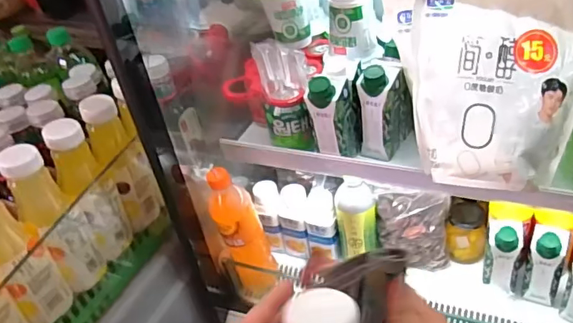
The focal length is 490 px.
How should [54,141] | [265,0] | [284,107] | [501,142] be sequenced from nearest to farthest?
1. [501,142]
2. [54,141]
3. [284,107]
4. [265,0]

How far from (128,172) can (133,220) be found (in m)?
0.08

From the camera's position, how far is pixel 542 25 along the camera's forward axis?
53.4cm

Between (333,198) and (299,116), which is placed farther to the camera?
(333,198)

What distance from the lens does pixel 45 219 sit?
62.5 cm

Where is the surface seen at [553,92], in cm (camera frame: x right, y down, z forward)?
(30.1, -7.7, 52.0)

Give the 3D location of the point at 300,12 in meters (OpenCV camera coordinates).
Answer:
(0.025, -0.219, 0.744)

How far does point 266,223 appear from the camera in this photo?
85.6cm

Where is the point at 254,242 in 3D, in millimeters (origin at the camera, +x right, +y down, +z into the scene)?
(-45, 125, 766)

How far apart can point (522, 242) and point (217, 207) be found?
446mm

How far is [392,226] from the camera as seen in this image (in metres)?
0.77

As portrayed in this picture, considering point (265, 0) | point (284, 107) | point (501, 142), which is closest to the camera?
point (501, 142)

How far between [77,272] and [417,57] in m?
0.50

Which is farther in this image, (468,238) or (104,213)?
(468,238)

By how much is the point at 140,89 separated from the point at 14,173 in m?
0.16

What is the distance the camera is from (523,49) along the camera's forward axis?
20.92 inches

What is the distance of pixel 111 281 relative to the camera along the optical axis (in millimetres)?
769

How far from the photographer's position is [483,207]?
0.79 m

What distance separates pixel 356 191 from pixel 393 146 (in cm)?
11.3

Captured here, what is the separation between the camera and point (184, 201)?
72.3 cm

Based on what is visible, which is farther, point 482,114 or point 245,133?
point 245,133

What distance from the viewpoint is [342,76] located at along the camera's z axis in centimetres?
63.7

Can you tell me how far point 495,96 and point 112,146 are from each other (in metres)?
0.49
